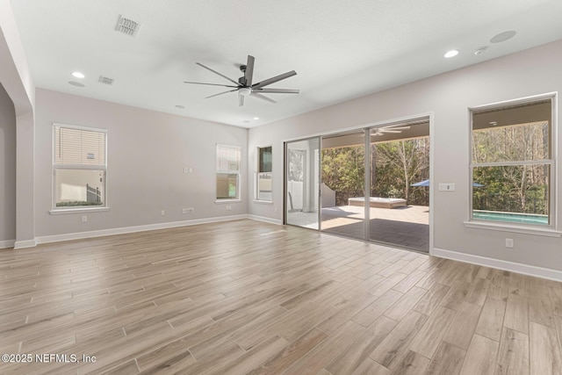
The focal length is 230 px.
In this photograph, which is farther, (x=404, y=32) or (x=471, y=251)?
(x=471, y=251)

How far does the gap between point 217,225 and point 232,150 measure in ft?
8.01

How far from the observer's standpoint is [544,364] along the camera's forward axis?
153 cm

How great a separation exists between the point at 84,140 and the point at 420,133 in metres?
7.02

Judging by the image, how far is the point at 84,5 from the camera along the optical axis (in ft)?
7.70

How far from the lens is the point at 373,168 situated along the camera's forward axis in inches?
187

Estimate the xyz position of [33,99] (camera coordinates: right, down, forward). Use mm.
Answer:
(-4487, -1594, 4195)

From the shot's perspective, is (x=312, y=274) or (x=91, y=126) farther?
(x=91, y=126)

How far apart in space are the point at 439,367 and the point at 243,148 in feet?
22.8

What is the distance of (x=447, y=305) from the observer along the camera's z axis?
227cm

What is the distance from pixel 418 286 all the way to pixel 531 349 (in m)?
1.02

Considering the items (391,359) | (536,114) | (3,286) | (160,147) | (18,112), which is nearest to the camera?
(391,359)

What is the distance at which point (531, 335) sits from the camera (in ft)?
6.01

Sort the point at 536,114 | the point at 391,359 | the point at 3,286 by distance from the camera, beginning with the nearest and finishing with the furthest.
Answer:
the point at 391,359 < the point at 3,286 < the point at 536,114

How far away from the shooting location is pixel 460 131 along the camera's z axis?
3.56 meters

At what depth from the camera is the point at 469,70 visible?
348 centimetres

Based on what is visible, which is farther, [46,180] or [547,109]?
[46,180]

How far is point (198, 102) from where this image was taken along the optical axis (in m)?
5.14

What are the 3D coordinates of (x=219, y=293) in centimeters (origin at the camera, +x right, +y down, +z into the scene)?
(-66, 114, 248)

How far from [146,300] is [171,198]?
4.15m

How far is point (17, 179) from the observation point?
4.12m

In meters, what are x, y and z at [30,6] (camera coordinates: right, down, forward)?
(-2.54, -1.83, 2.34)

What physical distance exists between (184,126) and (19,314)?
16.6ft
